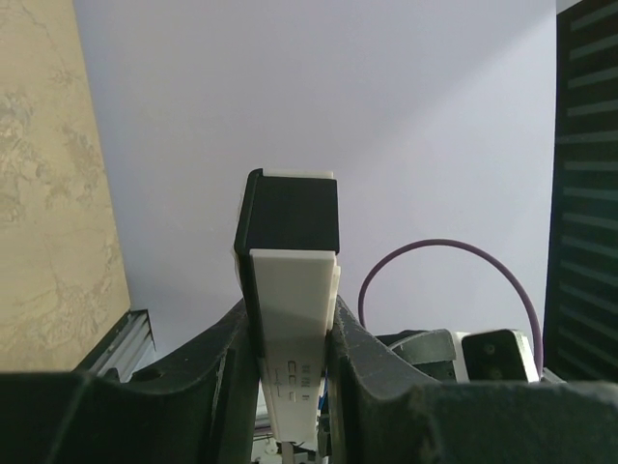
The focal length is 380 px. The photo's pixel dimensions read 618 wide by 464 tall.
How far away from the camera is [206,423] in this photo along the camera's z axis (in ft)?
0.206

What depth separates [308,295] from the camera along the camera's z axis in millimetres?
96

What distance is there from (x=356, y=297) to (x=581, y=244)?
89.62 inches

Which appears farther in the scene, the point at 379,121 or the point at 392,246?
the point at 392,246

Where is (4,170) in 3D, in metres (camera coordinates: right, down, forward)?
(-0.352, -0.073, 0.421)

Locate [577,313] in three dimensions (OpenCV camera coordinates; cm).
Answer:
(178.4, 53.3, 252.6)

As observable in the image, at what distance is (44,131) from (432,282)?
76.9 centimetres

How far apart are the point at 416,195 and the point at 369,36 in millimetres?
335

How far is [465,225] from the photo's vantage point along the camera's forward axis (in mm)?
838

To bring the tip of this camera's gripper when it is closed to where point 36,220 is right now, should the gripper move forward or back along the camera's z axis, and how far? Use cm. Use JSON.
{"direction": "forward", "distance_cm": 31.9}

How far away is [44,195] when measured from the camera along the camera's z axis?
0.491 m

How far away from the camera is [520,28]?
764mm

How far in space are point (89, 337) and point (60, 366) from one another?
0.083m

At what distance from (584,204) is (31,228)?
2.782m

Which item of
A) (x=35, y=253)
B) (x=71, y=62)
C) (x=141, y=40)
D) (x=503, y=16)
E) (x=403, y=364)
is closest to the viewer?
(x=403, y=364)

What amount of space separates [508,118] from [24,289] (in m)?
0.894

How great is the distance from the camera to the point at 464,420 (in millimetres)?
31

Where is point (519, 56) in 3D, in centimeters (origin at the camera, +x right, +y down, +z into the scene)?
(42.5, -37.1, 77.5)

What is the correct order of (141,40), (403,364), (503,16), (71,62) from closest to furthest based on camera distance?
(403,364), (71,62), (141,40), (503,16)

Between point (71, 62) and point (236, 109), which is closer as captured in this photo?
point (71, 62)

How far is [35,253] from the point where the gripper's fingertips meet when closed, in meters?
0.460

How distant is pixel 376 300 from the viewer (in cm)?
85.5

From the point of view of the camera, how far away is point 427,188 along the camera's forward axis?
81.0 cm

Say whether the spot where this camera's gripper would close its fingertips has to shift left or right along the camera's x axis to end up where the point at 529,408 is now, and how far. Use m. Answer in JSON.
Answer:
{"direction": "right", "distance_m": 0.026}

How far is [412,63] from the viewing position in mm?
756

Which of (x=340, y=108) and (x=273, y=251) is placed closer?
(x=273, y=251)

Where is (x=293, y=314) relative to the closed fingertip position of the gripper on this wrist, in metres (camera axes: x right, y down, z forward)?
(0.002, -0.003, -0.045)
